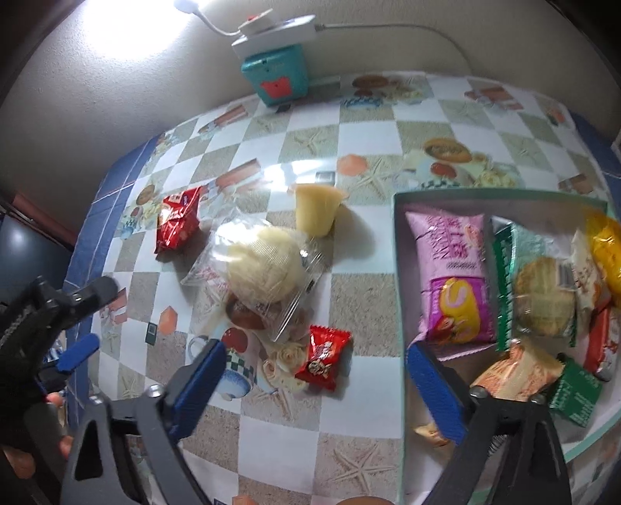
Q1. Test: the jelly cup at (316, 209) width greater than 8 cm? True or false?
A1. false

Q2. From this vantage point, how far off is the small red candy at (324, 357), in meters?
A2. 0.152

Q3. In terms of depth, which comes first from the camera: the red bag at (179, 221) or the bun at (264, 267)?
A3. bun

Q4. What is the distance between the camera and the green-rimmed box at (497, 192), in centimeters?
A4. 14.3

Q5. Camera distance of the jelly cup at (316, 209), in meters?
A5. 0.175

